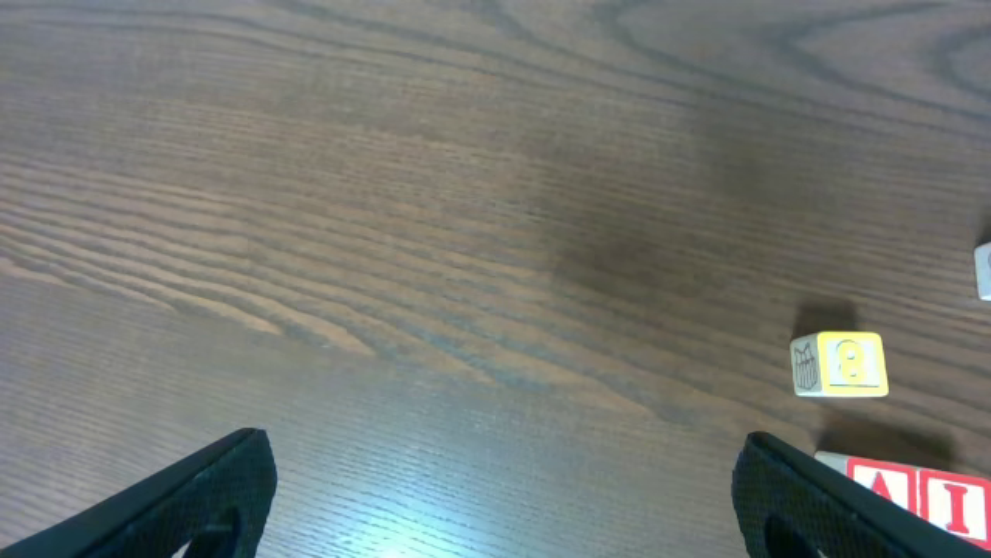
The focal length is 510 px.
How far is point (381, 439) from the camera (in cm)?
28.2
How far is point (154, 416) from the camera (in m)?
0.299
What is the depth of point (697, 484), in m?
0.260
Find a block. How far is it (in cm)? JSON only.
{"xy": [838, 357], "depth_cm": 23.9}
